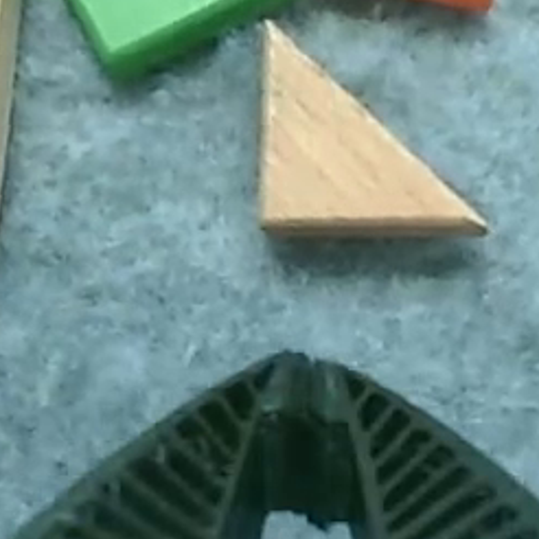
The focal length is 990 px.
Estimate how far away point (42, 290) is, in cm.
15.8
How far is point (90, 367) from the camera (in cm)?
15.4
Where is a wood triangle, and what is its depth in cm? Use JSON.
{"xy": [338, 154], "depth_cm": 15.4}
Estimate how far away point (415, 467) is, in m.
0.104
